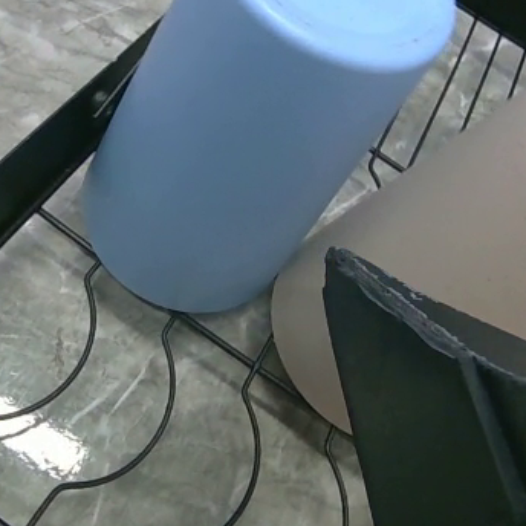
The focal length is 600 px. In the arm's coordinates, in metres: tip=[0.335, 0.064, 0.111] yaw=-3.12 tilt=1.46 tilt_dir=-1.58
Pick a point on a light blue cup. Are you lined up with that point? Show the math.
Light blue cup: pixel (260, 92)
Where the gripper would land, going straight down: (91, 366)
Gap right in the picture ≈ 0.015 m
Gap up in the picture ≈ 0.024 m
Picture right, in the arm's axes = (cos(yaw), sin(yaw)) = (cos(-3.12), sin(-3.12)) = (-1.000, -0.022)
Picture up, in the arm's axes = (-sin(yaw), cos(yaw)) = (0.022, -1.000)
Move = gap right * picture right + gap up * picture up = 0.015 * (-1.000, -0.022) + 0.024 * (0.022, -1.000) = (-0.014, -0.024) m
New position = tip + move = (0.335, 0.064) + (-0.014, -0.024) = (0.321, 0.040) m
Distance to move = sqrt((-0.014)^2 + (-0.024)^2) = 0.028 m
Lined up (within 0.02 m)? 0.028 >= 0.02, so no
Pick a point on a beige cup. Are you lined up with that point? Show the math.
Beige cup: pixel (482, 260)
Where the gripper would land, going straight down: (91, 366)
Gap right in the picture ≈ 0.073 m
Gap up in the picture ≈ -0.005 m (as if seen from straight overhead; perspective puts the point's pixel above the landing spot)
Picture right, in the arm's axes = (cos(yaw), sin(yaw)) = (cos(-3.12), sin(-3.12)) = (-1.000, -0.022)
Picture up, in the arm's axes = (-sin(yaw), cos(yaw)) = (0.022, -1.000)
Move = gap right * picture right + gap up * picture up = 0.073 * (-1.000, -0.022) + (-0.005) * (0.022, -1.000) = (-0.073, 0.003) m
New position = tip + move = (0.335, 0.064) + (-0.073, 0.003) = (0.262, 0.067) m
Distance to move = sqrt((-0.073)^2 + 0.003^2) = 0.073 m
Lined up (within 0.02 m)? 0.073 >= 0.02, so no
